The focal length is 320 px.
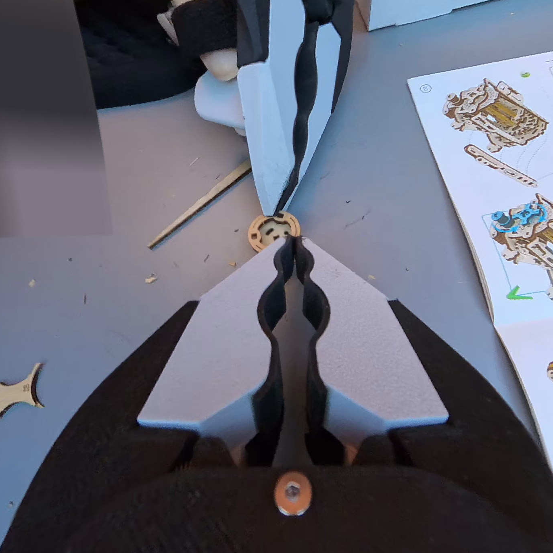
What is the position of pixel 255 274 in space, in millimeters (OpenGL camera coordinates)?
(-6, 1, -108)

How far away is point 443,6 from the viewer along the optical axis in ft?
0.658

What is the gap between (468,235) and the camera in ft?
0.489

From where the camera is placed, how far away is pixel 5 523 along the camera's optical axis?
0.486ft

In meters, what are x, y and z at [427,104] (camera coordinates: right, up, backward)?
(0.090, 0.102, -0.183)

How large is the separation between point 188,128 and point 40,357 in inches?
6.01

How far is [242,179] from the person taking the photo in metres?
0.189

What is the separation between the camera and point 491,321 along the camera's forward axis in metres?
0.139

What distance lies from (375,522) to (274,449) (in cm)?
9.9

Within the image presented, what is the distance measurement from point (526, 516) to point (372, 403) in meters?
0.028

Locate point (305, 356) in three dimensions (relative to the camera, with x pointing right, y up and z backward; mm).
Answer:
(14, -36, -149)

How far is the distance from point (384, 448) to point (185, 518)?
0.034 meters

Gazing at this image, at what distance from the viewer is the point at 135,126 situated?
0.714 feet

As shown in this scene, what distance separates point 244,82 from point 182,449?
136 mm

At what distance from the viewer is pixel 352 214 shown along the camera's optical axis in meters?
0.169

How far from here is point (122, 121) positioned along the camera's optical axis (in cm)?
22.1

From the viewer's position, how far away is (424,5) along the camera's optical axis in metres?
0.198
